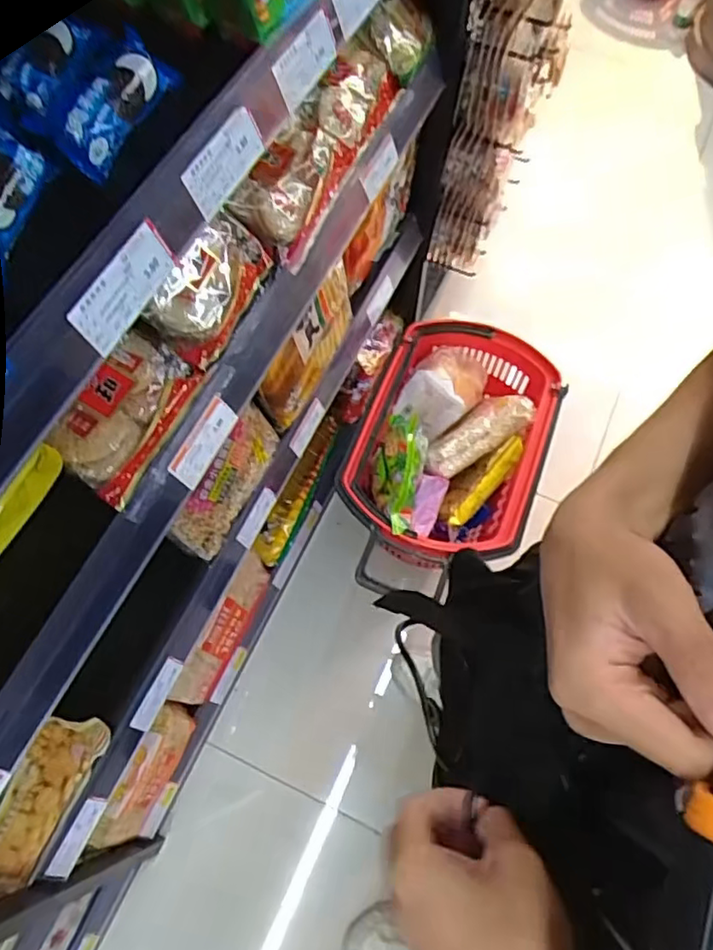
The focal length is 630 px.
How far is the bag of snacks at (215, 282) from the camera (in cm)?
65.8
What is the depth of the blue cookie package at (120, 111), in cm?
44.0
